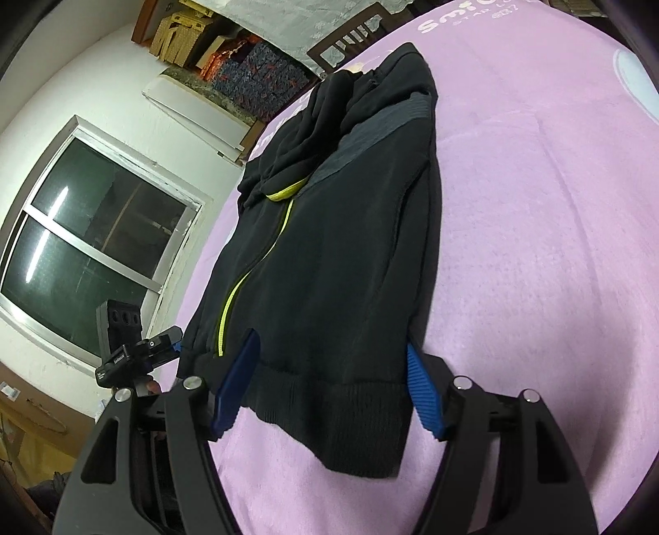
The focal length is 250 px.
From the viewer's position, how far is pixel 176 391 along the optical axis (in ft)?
0.219

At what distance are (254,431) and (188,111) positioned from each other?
5.463ft

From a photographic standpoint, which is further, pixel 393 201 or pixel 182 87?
pixel 182 87

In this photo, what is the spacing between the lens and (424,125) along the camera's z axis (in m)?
0.176

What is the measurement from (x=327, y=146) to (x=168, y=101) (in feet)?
4.971

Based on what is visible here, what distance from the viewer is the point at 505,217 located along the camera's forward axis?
0.118 meters

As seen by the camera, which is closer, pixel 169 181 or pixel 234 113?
pixel 169 181

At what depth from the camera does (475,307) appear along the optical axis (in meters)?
0.115

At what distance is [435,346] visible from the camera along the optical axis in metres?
0.122

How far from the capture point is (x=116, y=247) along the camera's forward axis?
1033mm

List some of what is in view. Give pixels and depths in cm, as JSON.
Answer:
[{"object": "pink blanket", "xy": [535, 246], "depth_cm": 9.9}]

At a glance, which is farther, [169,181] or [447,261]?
[169,181]

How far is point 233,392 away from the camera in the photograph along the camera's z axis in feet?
0.264

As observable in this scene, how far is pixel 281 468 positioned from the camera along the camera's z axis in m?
0.145

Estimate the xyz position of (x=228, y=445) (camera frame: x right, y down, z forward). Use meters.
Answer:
(-0.102, 0.181, 0.201)

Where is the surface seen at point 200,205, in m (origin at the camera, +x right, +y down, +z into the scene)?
(-0.761, -0.391, 1.360)

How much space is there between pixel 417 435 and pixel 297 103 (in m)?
0.787

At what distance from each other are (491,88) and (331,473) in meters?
0.339
